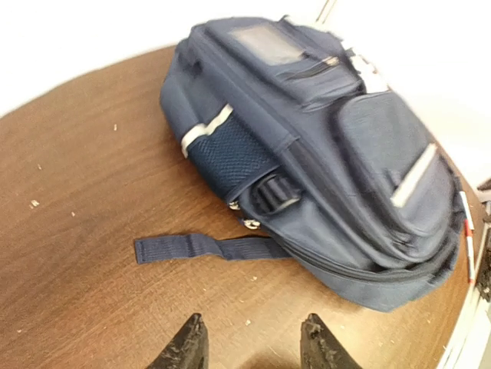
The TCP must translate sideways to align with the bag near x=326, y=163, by 5.9 cm right.
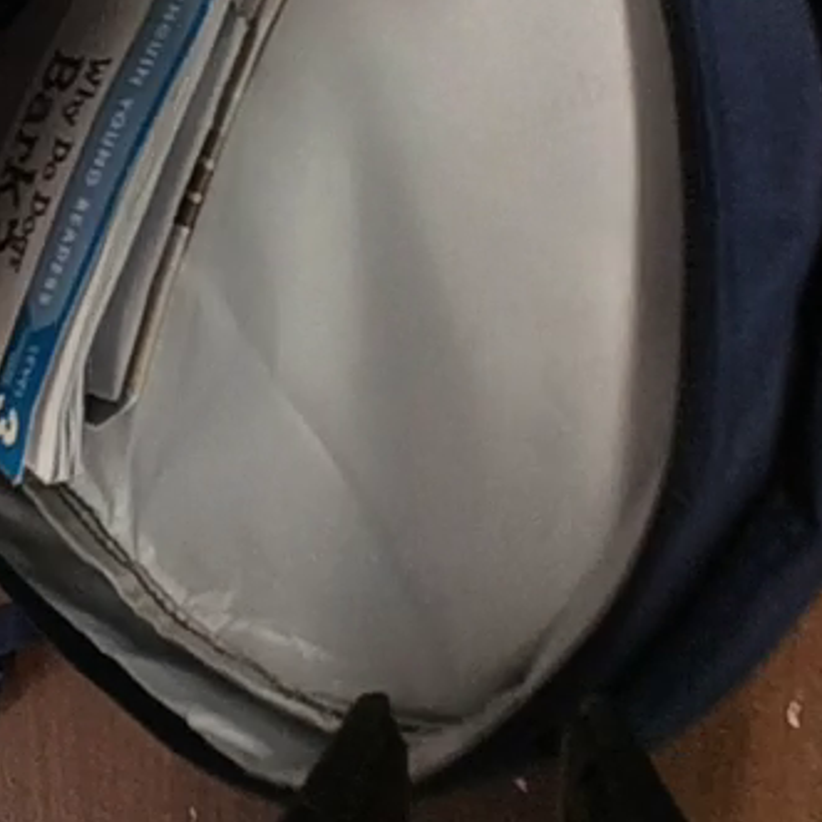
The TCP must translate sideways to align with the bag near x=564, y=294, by 1.5 cm right.
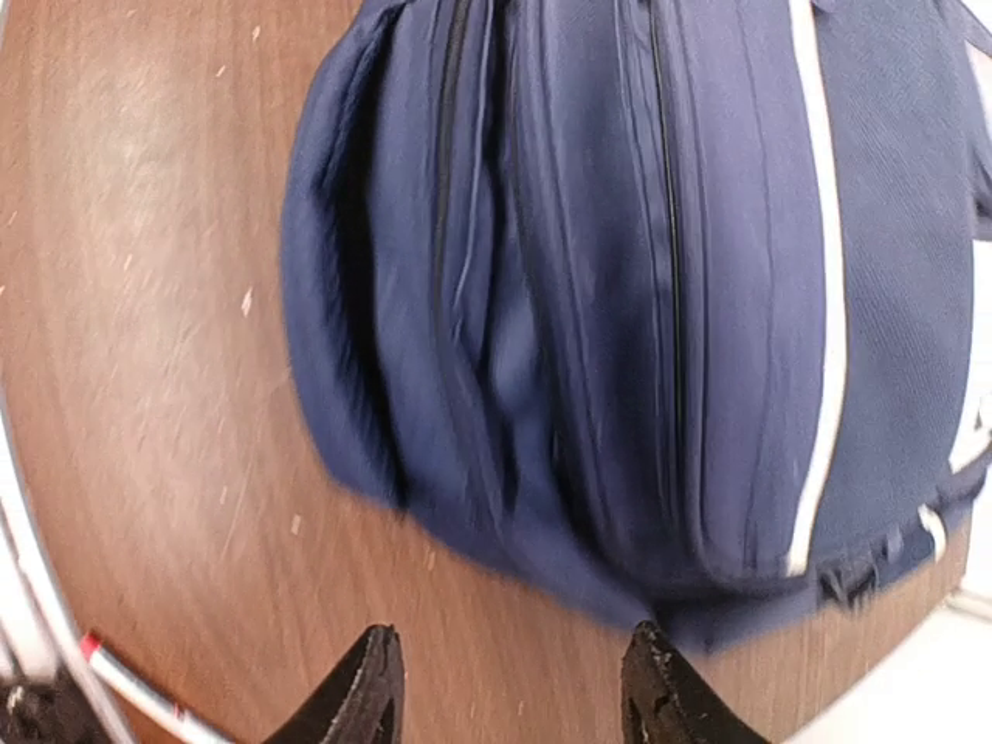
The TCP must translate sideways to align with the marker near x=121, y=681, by 17.0 cm left.
